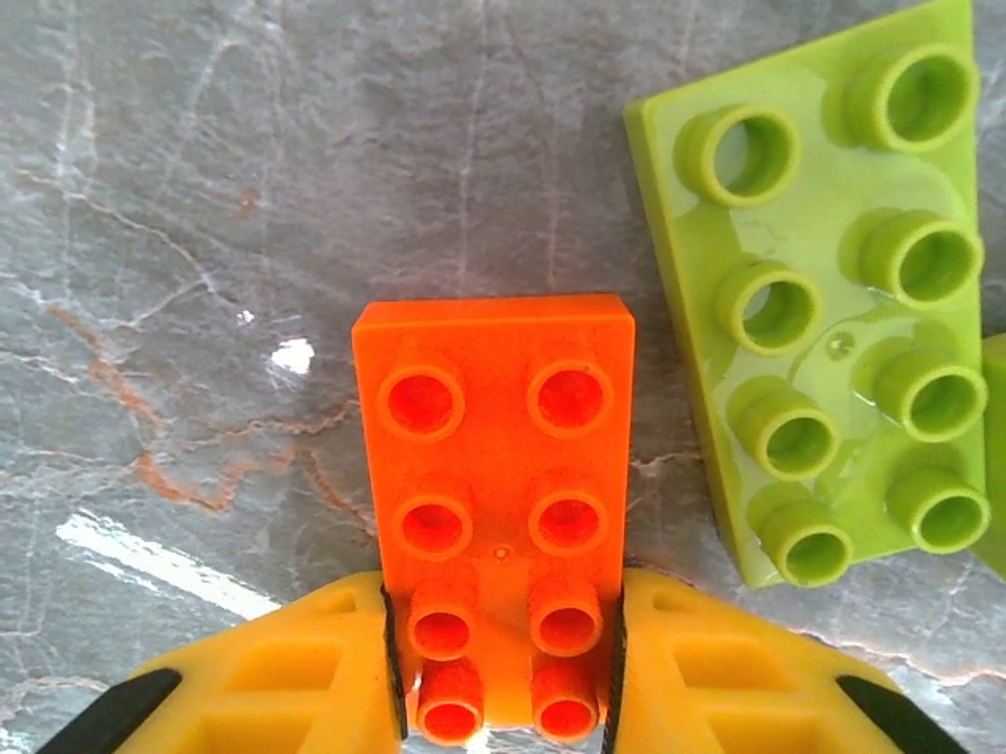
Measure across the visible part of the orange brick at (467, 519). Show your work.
True span ≈ 3.0 cm
Opposite edges: (378, 522), (623, 516)
Span in pixels = sqrt((623 - 378)^2 + (522 - 516)^2) = 245 px
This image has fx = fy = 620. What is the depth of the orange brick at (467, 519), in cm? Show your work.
Depth = focal length * true span / span in pixels = 620 * 3.0 / 245 = 7.6 cm
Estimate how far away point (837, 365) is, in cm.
6.9
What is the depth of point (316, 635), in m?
0.07
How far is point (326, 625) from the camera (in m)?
0.07
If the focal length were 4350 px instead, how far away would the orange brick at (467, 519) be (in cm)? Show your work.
Depth = focal length * true span / span in pixels = 4350 * 3.0 / 245 = 53.3 cm
